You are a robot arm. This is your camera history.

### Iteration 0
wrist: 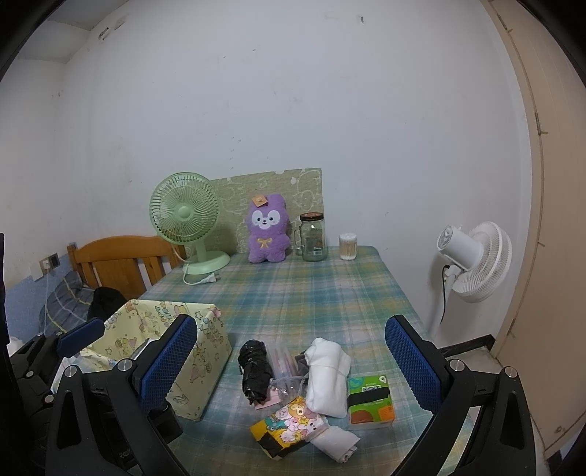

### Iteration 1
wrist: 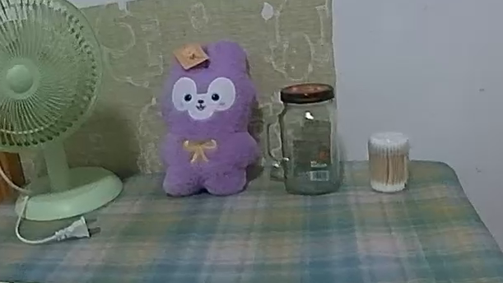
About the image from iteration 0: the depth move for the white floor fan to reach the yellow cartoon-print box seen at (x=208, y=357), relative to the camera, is closer
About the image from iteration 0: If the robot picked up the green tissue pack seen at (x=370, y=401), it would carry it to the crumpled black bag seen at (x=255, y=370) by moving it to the left in the frame.
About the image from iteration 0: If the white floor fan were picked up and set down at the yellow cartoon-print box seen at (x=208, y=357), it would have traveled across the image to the left.
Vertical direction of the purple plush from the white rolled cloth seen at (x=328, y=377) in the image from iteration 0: up
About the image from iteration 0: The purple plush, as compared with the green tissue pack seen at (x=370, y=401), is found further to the left in the image.
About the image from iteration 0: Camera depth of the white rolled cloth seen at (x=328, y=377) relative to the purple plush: closer.
